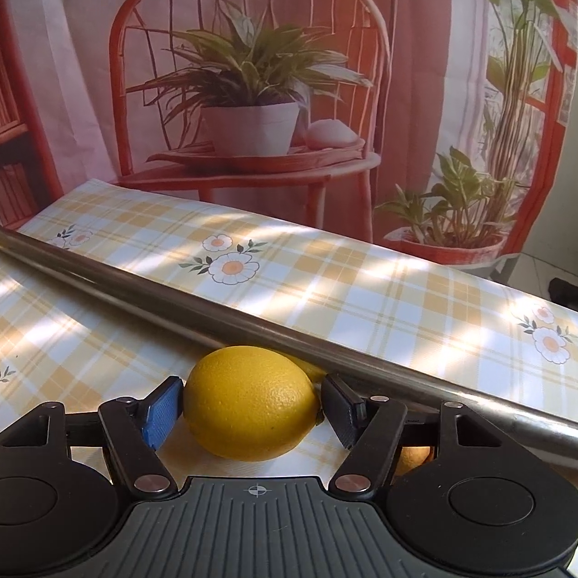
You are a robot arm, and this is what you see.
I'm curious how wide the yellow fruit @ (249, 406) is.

Looks like 5.2 cm.

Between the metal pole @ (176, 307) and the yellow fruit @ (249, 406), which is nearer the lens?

That would be the yellow fruit.

